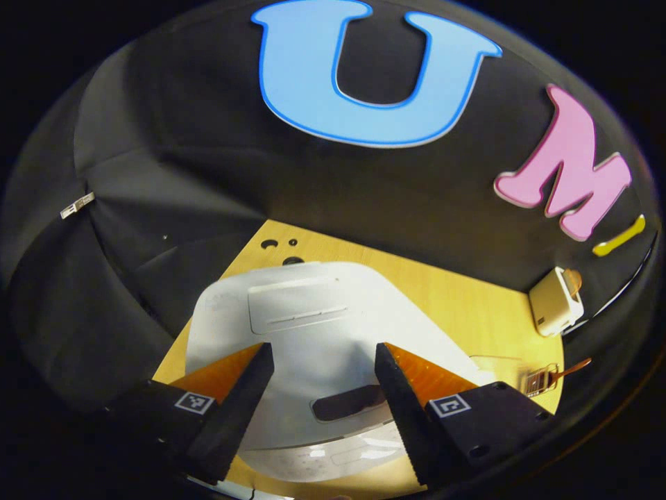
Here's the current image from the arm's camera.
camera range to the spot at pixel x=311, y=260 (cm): 54.9
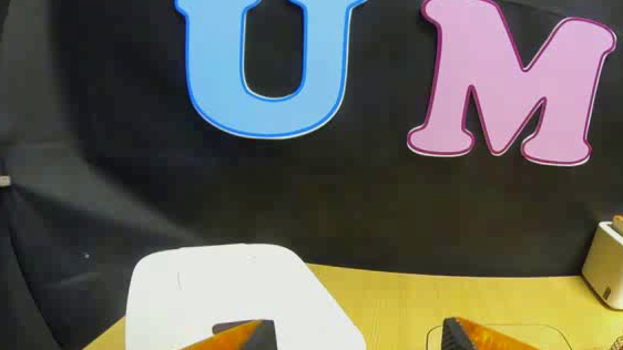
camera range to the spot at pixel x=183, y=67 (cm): 59.1
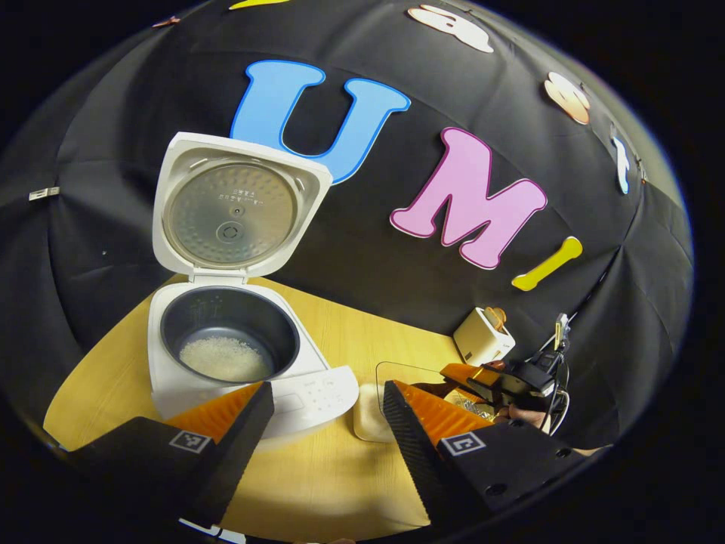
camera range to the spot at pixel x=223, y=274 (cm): 35.9
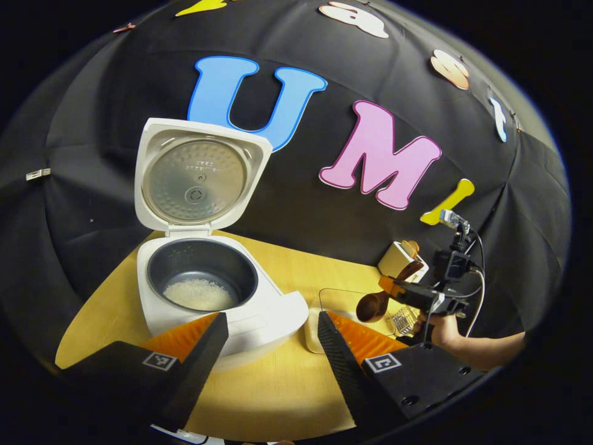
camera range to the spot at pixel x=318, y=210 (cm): 62.9
